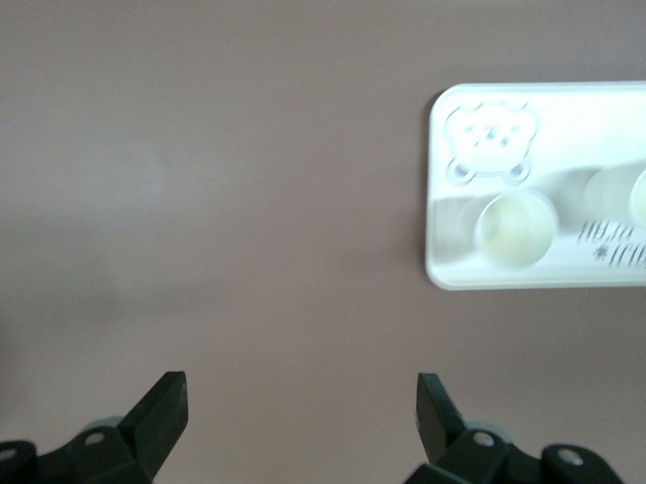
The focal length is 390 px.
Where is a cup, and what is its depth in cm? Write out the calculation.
Position in the image: (616, 191)
Endpoints: (614, 167), (614, 220)
Apparent size = 220 - 167 = 53 px
Real size: about 5.6 cm
Distance = focal length * real size / apparent size = 390 * 5.6 / 53 = 41.2 cm
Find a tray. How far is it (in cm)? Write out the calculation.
Position in the image: (552, 133)
Endpoints: (535, 84), (535, 286)
Apparent size = 286 - 84 = 202 px
Real size: about 22.5 cm
Distance = focal length * real size / apparent size = 390 * 22.5 / 202 = 43.4 cm
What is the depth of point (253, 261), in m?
0.449
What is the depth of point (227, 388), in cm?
47.6
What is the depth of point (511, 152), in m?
0.429
